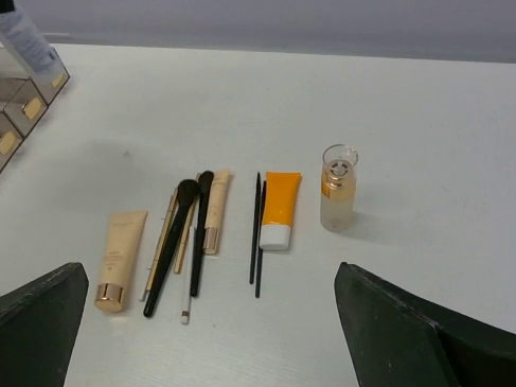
For a grab at the centre of this view, which way would the grab be too far relative to the vial, left or right? Answer: Left.
Suppose I rotate this shot 90° clockwise to make it portrait. Will the soft orange tube at pixel column 281, row 183 sit higher or lower in the frame than the beige tube at pixel column 125, row 228? Answer: Lower.
If the photo were rotated 90 degrees clockwise, which would be further right: the vial or the beige tube at pixel column 125, row 228? Answer: The vial.
Ranked by vertical place in the image, with rank 1 nearest the top edge, which of the beige tube at pixel column 125, row 228 or the vial has the lower-numbered rank? Answer: The vial.
Measuring horizontal pixel position from the image's left edge, is the beige tube at pixel column 125, row 228 farther from that edge than the vial? Answer: No.
